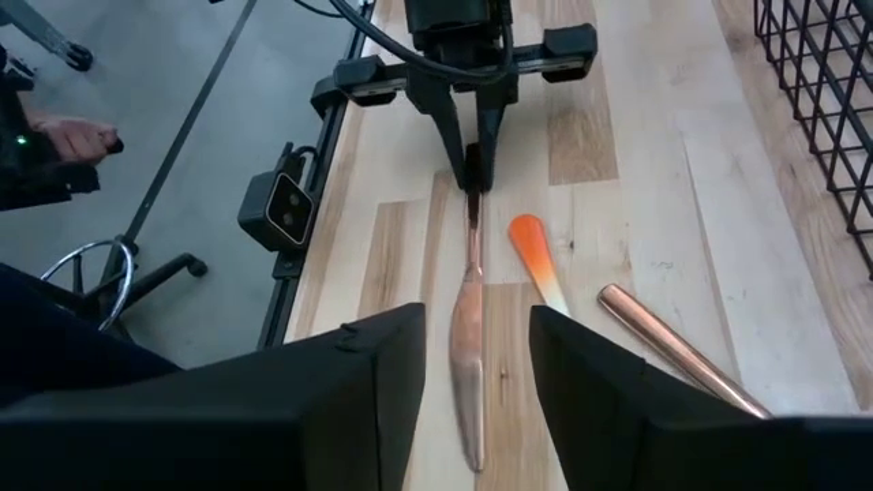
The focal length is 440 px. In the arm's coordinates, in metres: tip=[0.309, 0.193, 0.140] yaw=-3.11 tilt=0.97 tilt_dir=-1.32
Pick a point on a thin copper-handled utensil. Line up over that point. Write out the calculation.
Thin copper-handled utensil: pixel (647, 326)
Going straight down, the gripper lands at: (546, 436)
Gap right in the image ≈ 0.063 m
Gap up in the image ≈ 0.053 m
Image right, in the arm's axes = (cos(yaw), sin(yaw)) = (cos(-3.11), sin(-3.11)) = (-1.000, -0.032)
Image up, in the arm's axes = (-sin(yaw), cos(yaw)) = (0.032, -1.000)
Move = gap right × image right + gap up × image up = 0.063 × (-1.000, -0.032) + 0.053 × (0.032, -1.000) = (-0.061, -0.055) m
New position = tip + move = (0.309, 0.193) + (-0.061, -0.055) = (0.248, 0.138) m
Distance to move = √((-0.061)² + (-0.055)²) = 0.082 m
Lined up before moving (within 0.02 m)? 0.082 ≥ 0.02, so no
